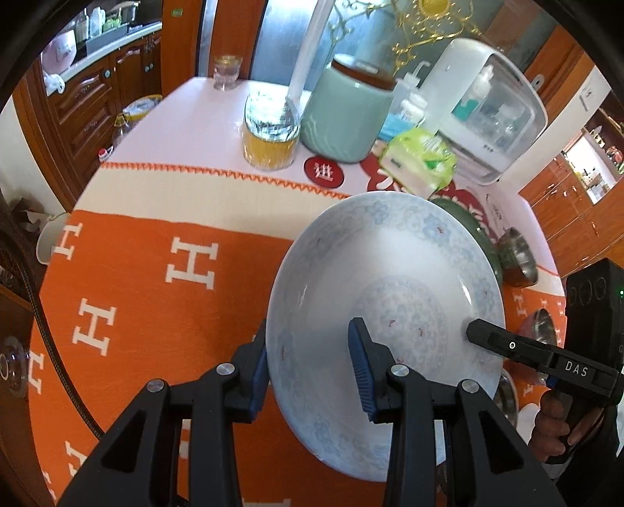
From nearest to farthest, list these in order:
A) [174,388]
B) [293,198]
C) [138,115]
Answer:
[174,388]
[293,198]
[138,115]

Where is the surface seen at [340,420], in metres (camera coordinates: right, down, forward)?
(0.016, 0.083, 0.108)

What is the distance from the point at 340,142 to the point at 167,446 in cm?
32.5

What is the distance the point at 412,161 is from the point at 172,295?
13.24 inches

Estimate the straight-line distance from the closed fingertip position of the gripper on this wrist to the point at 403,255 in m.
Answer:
0.08

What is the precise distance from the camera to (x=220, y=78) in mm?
324

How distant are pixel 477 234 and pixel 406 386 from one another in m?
0.37

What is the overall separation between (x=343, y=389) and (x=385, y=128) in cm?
41.6

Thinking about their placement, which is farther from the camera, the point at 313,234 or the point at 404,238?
the point at 404,238

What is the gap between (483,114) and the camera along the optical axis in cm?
31.5

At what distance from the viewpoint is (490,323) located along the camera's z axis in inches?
5.43

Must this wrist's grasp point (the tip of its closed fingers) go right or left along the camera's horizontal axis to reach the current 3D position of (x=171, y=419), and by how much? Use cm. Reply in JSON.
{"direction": "left", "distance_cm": 4.6}

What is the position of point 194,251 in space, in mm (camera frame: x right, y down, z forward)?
(-106, -12, 201)

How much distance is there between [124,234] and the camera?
0.605 feet

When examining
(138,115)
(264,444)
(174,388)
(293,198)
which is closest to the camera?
(174,388)

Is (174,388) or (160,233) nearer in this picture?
(174,388)

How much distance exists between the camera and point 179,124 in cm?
27.1

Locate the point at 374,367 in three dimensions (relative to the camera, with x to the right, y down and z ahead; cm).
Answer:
(2.3, 3.8, 8.0)

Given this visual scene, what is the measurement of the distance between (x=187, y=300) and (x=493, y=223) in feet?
1.83

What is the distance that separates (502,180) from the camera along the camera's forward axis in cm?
57.0

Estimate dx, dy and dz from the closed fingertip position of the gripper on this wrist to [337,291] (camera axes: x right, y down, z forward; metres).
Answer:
(0.015, -0.020, 0.001)

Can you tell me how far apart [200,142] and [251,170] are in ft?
0.30

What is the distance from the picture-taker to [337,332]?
0.13 m

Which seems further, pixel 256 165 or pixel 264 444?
pixel 256 165

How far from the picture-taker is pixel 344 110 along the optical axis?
9.46 inches

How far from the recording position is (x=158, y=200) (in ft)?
0.69

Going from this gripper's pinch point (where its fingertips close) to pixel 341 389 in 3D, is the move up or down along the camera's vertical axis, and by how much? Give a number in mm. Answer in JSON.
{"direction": "down", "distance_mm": 33}
